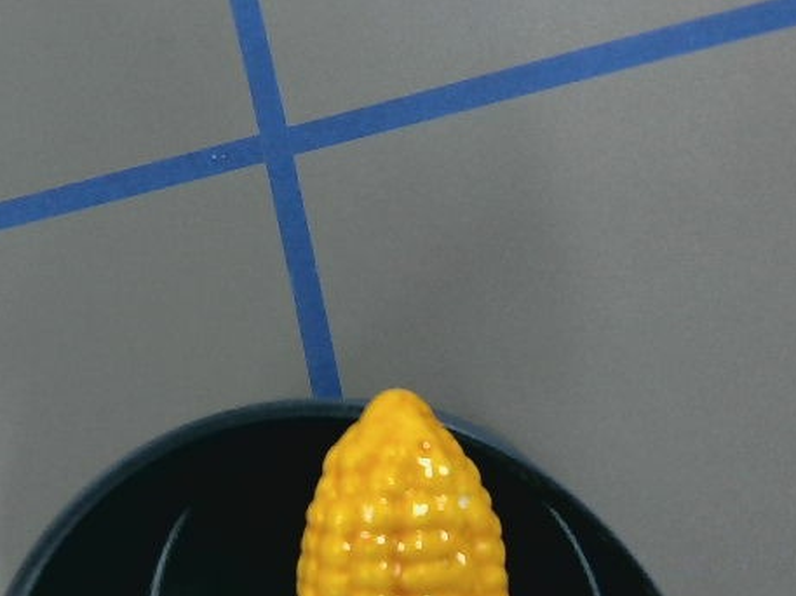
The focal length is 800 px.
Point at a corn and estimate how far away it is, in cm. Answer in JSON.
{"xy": [403, 575], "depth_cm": 13.9}
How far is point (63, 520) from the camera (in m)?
0.190
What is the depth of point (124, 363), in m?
0.284
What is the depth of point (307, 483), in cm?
26.4
